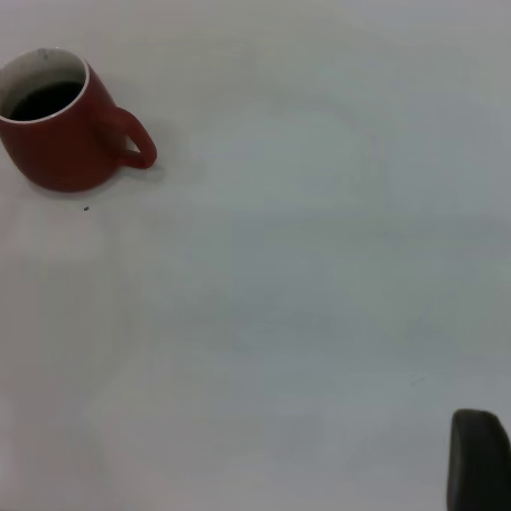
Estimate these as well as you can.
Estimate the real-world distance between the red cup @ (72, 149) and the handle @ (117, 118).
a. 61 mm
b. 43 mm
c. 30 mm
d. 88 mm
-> b
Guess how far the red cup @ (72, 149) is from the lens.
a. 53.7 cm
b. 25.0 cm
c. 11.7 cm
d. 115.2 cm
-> a
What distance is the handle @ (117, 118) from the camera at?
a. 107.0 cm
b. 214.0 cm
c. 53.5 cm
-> c
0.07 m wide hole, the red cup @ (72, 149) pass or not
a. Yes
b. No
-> b
